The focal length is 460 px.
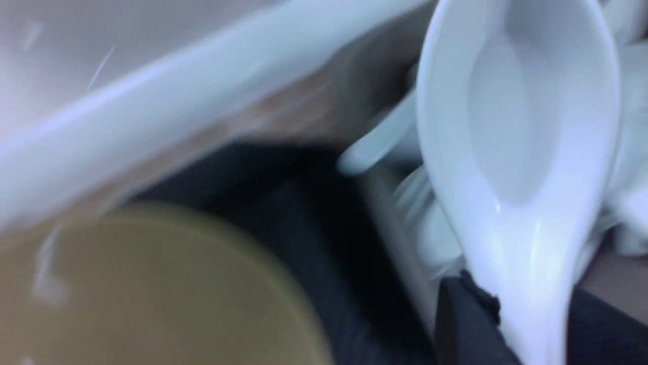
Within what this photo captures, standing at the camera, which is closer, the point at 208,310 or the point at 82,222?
the point at 82,222

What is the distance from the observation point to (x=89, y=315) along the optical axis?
26.9cm

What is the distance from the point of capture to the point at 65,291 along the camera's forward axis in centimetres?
25.4

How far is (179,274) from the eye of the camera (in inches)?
10.18

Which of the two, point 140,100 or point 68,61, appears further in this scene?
point 68,61

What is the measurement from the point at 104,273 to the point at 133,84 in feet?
0.425

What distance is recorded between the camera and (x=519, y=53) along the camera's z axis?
135 mm

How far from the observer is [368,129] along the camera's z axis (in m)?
0.234

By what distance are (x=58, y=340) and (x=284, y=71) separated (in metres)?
0.206

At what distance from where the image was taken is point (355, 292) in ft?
1.041

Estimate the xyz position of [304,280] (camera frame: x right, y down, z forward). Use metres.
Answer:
(-0.020, 0.061, 0.312)

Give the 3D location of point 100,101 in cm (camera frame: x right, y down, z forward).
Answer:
(-8.5, -3.3, 16.9)

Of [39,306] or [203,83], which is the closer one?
[203,83]

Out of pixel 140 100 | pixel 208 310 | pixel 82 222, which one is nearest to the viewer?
pixel 140 100

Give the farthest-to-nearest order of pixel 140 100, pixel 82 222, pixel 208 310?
pixel 208 310 → pixel 82 222 → pixel 140 100

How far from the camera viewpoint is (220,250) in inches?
9.31

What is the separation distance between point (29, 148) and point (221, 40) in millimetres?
79

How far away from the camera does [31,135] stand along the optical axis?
16.4 centimetres

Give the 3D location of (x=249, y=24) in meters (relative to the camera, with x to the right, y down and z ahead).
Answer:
(-0.032, -0.064, 0.178)

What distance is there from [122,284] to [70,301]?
0.097ft

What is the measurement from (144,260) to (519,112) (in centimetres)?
20.5

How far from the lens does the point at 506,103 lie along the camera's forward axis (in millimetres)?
134
